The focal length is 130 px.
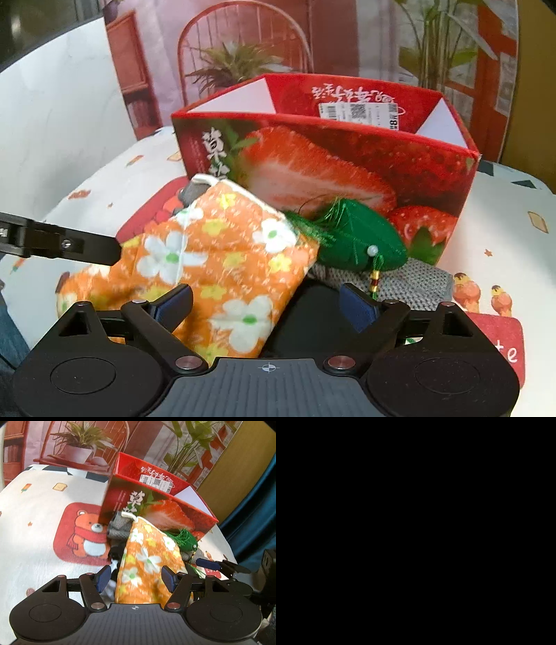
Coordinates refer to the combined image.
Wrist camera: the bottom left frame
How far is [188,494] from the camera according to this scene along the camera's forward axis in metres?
0.426

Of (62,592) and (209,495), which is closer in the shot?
(62,592)

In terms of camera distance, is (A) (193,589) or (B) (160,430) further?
(B) (160,430)

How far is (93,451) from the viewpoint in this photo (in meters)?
0.476

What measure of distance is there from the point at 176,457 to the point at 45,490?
0.598 meters

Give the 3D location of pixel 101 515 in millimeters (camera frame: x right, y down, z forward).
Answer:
(-76, -46, 272)

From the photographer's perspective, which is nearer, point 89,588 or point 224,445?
point 89,588

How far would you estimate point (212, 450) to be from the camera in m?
0.494

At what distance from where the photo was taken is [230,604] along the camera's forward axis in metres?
0.049

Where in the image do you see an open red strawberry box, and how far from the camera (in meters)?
(155, 507), 0.260 meters

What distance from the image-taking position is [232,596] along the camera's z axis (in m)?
0.055

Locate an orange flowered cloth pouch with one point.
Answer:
(146, 564)

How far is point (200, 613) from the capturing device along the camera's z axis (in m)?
0.049

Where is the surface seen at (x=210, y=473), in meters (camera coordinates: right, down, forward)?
(0.449, -0.380, 0.605)

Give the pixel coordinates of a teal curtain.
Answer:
(255, 517)

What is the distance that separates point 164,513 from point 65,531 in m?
0.214

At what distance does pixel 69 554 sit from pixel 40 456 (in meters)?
0.599

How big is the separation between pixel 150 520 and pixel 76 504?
0.191 metres

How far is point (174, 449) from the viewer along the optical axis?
506mm

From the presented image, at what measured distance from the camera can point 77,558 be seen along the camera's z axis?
21.2cm
